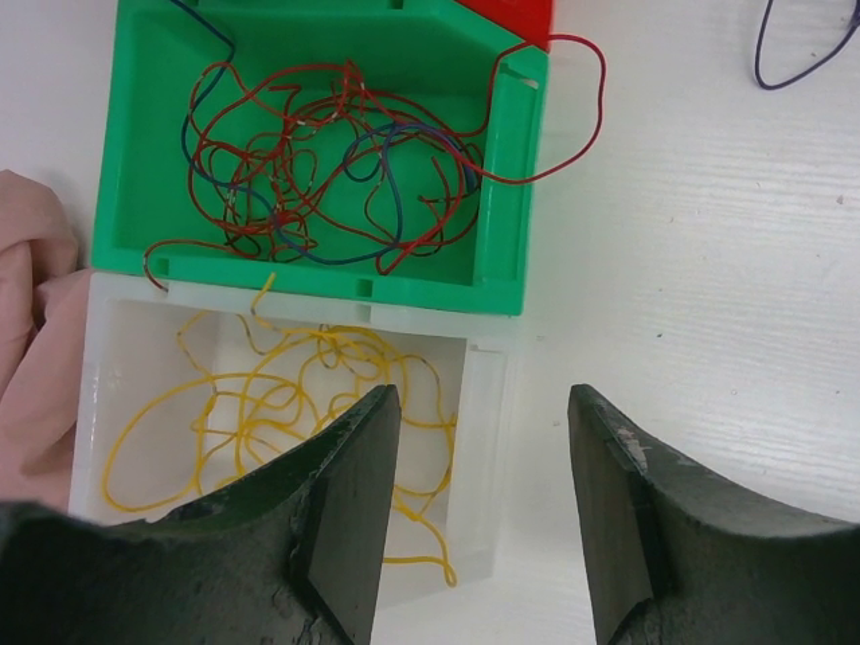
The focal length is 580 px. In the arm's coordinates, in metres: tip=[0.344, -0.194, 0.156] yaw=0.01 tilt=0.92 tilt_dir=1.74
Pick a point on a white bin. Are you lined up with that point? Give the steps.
White bin: at (139, 366)
Spot straight below the gripper: (546, 365)
Error right in the image ≈ -0.177 m
Error up in the image ≈ 0.003 m
Image right, in the arm's axes = (cos(yaw), sin(yaw)) = (cos(0.01), sin(0.01)) = (1.000, 0.010)
Image up, in the arm's axes = (-sin(yaw), cos(yaw)) = (-0.010, 1.000)
Move = error right · image right + error up · image up = -0.177 · (1.000, 0.010) + 0.003 · (-0.010, 1.000) = (-0.177, 0.001) m
Goal = tip + move = (0.344, -0.194) + (-0.177, 0.001) = (0.167, -0.193) m
Distance to move = √((-0.177)² + 0.001²) = 0.177 m
Lined up (within 0.02 m)? 0.177 ≥ 0.02, so no
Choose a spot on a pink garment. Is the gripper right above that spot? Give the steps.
Pink garment: at (0, 292)
Spot straight below the gripper: (546, 365)
Error right in the image ≈ -0.270 m
Error up in the image ≈ 0.040 m
Image right, in the arm's axes = (cos(yaw), sin(yaw)) = (cos(0.01), sin(0.01)) = (1.000, 0.010)
Image up, in the arm's axes = (-sin(yaw), cos(yaw)) = (-0.010, 1.000)
Move = error right · image right + error up · image up = -0.270 · (1.000, 0.010) + 0.040 · (-0.010, 1.000) = (-0.270, 0.037) m
Goal = tip + move = (0.344, -0.194) + (-0.270, 0.037) = (0.074, -0.157) m
Distance to move = √((-0.270)² + 0.037²) = 0.273 m
Lined up (within 0.02 m)? 0.273 ≥ 0.02, so no
